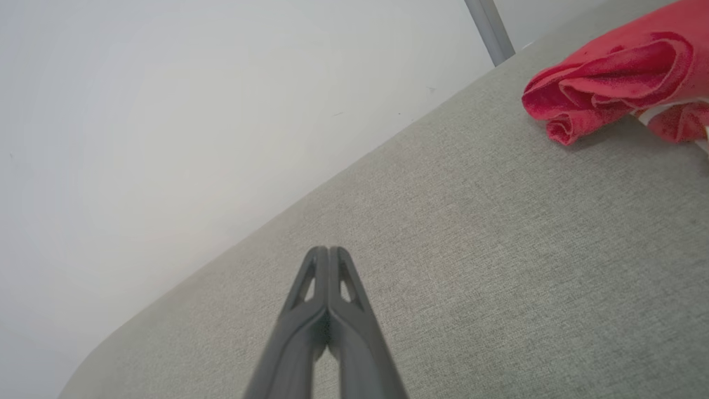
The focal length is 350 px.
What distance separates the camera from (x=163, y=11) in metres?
0.446

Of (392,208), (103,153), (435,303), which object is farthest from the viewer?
(103,153)

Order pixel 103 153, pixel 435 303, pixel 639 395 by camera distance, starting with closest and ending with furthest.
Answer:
pixel 639 395
pixel 435 303
pixel 103 153

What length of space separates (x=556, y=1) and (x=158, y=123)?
2.170ft

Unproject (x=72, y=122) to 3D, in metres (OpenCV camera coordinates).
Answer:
(-0.410, -0.112, 0.458)

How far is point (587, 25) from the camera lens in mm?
362

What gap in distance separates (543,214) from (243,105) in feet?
1.446

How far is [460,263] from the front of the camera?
230mm

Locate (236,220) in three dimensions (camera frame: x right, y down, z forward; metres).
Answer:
(-0.202, 0.037, 0.576)

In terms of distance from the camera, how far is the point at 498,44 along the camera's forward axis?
59.3 centimetres

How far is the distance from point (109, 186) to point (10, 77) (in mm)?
192

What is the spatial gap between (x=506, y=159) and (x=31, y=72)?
590mm

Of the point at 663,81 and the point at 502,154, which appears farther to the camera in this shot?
the point at 502,154

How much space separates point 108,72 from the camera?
45.0cm

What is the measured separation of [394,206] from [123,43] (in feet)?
1.448

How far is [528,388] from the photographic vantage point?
0.167m

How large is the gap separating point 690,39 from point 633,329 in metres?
0.129

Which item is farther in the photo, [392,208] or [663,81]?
[392,208]

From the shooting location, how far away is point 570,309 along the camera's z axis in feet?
0.584

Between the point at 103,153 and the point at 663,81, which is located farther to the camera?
the point at 103,153

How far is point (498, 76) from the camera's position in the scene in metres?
0.383

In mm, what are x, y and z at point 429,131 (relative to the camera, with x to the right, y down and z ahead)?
(79, -73, 377)

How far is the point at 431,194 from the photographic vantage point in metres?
0.294
